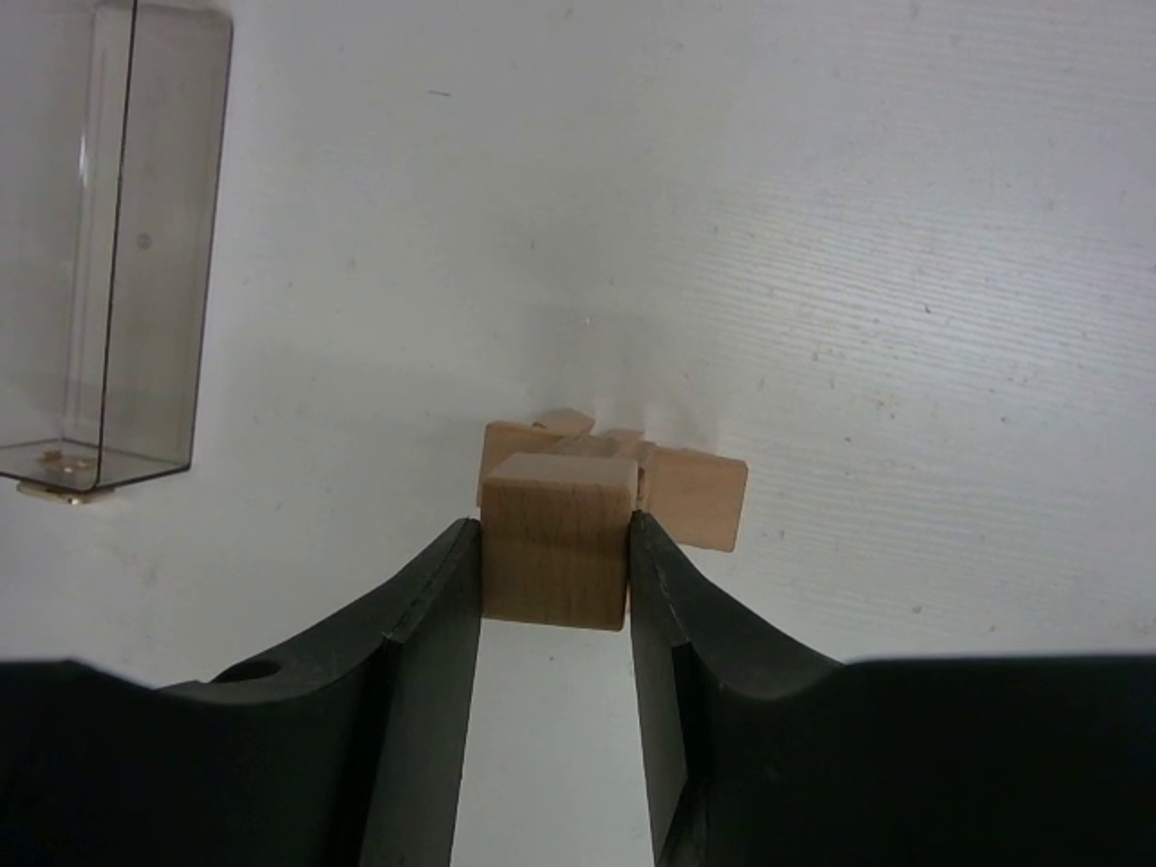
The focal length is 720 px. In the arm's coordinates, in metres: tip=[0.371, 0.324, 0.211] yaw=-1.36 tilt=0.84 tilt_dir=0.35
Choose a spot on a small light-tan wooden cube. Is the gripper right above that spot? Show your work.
Small light-tan wooden cube: pixel (555, 510)
Where the gripper would land: (556, 530)
Offset right in the picture ≈ 0.002 m
Offset up in the picture ≈ 0.005 m
Picture right, in the arm's axes = (cos(yaw), sin(yaw)) = (cos(-1.36), sin(-1.36)) = (0.209, -0.978)
Picture up, in the arm's axes = (-sin(yaw), cos(yaw)) = (0.978, 0.209)
Move = offset right × picture right + offset up × picture up = 0.002 × (0.209, -0.978) + 0.005 × (0.978, 0.209) = (0.005, -0.001) m
Goal = tip + move = (0.371, 0.324) + (0.005, -0.001) = (0.376, 0.323) m
Distance to move = √(0.005² + (-0.001)²) = 0.005 m
Lined up (within 0.02 m)? 0.005 < 0.02, so yes
